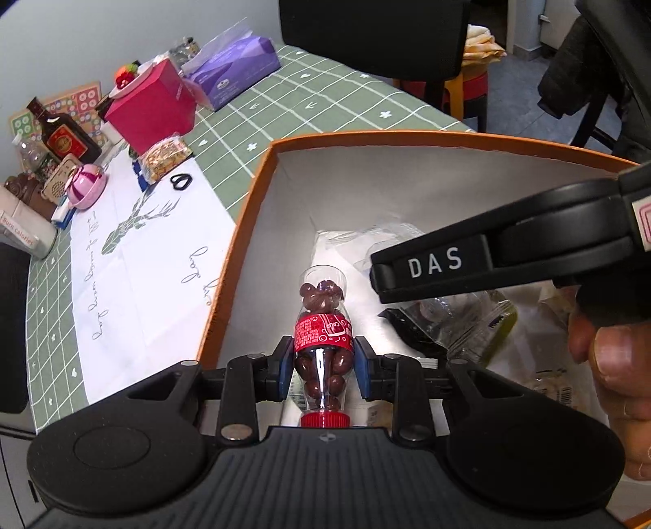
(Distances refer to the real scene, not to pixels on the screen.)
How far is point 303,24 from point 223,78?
0.236 meters

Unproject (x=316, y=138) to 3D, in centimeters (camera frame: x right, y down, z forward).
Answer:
(-0.7, -8.2, 17.2)

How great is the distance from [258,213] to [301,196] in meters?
0.062

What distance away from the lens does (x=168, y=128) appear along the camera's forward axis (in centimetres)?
41.4

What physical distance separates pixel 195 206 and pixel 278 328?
8.90 inches

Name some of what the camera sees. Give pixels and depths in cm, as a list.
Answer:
- orange-rimmed box [252,195]: 16.7 cm

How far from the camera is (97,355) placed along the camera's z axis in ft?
0.970

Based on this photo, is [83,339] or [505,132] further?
[505,132]

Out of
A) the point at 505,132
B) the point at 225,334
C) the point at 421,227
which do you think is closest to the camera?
the point at 225,334

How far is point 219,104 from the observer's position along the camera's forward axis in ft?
1.413

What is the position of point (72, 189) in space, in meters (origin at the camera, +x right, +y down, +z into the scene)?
(-0.476, -0.156, 0.402)

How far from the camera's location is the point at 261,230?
0.586 ft

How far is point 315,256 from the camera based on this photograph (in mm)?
269

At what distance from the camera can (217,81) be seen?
0.400m

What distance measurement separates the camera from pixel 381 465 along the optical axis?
2.02 inches

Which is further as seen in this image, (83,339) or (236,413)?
(83,339)

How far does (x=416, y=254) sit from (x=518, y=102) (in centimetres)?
180.4

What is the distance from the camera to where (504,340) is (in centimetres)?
19.1
